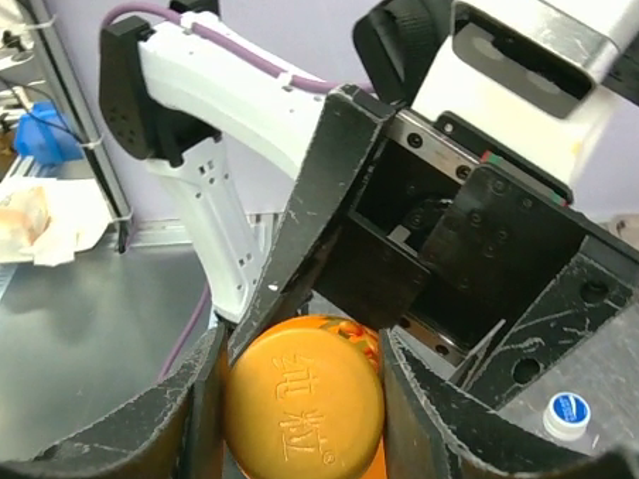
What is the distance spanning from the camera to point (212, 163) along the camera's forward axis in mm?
501

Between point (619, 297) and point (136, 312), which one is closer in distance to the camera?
point (619, 297)

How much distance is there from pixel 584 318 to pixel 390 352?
7.4 centimetres

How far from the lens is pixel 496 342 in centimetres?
18.3

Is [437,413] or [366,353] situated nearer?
[437,413]

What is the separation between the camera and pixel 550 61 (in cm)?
14.5

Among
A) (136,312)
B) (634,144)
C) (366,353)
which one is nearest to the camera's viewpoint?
(366,353)

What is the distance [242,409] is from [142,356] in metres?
0.659

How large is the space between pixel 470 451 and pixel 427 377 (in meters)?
0.036

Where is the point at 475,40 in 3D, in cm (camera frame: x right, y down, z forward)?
(4.5, -5.7, 16.2)

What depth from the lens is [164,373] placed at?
712 mm

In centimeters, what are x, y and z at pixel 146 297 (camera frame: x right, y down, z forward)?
(-25.7, 8.7, 81.4)

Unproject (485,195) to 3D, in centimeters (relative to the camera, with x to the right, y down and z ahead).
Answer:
(5.4, -1.4, 18.0)

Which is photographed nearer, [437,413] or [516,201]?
[437,413]

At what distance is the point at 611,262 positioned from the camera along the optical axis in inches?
6.40

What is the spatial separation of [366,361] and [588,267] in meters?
0.076

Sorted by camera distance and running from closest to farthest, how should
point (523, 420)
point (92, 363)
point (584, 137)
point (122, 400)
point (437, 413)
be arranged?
point (437, 413)
point (584, 137)
point (523, 420)
point (122, 400)
point (92, 363)

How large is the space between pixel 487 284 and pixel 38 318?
774 mm

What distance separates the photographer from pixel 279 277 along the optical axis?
7.63 inches

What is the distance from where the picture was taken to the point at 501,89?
0.178 meters

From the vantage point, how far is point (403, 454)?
108 millimetres

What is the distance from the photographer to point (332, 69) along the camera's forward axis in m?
0.760

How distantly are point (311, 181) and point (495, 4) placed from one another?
78mm
